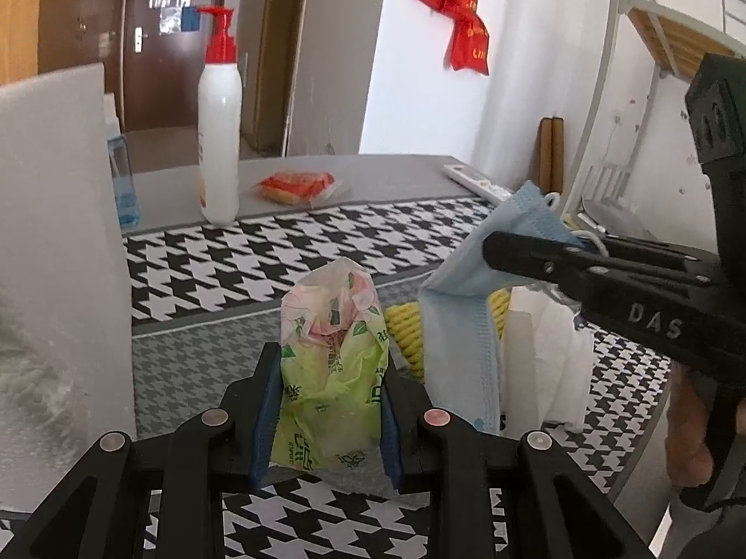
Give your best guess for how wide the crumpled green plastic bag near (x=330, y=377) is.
The crumpled green plastic bag near (x=330, y=377): about 3.4cm.

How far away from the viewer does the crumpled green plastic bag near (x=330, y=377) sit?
Roughly 10.4cm from the viewpoint.

